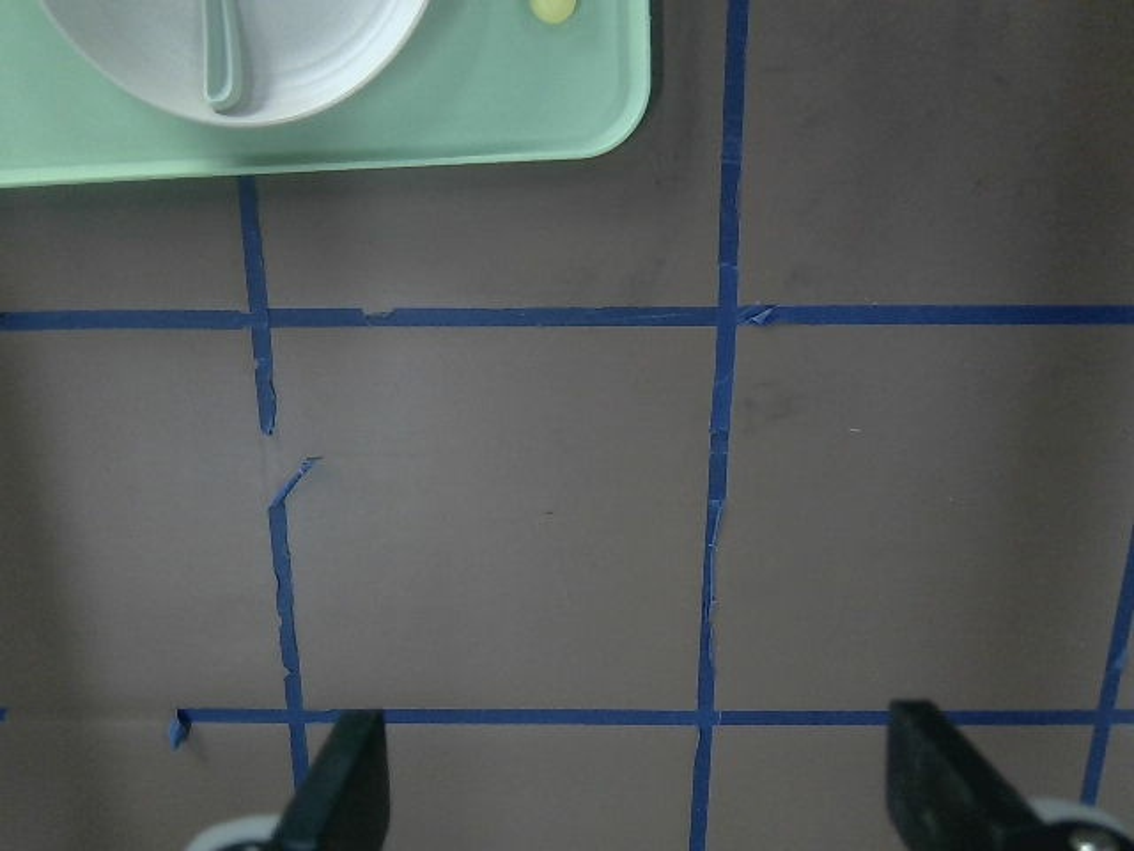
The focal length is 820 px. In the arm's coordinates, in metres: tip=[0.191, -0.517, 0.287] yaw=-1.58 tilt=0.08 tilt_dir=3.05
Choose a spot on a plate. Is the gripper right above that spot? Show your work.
Plate: pixel (309, 52)
Spot straight below the gripper: (599, 435)
Error right in the picture ≈ -0.134 m
Error up in the picture ≈ 0.193 m
Picture right, in the arm's axes = (cos(yaw), sin(yaw)) = (cos(-1.58), sin(-1.58)) = (-0.009, -1.000)
Picture up, in the arm's axes = (-sin(yaw), cos(yaw)) = (1.000, -0.009)
Move = error right × picture right + error up × picture up = -0.134 × (-0.009, -1.000) + 0.193 × (1.000, -0.009) = (0.194, 0.132) m
Target = tip + move = (0.191, -0.517) + (0.194, 0.132) = (0.385, -0.385) m
Length of the move = √(0.194² + 0.132²) = 0.235 m
Lined up (within 0.02 m)? 0.235 ≥ 0.02, so no
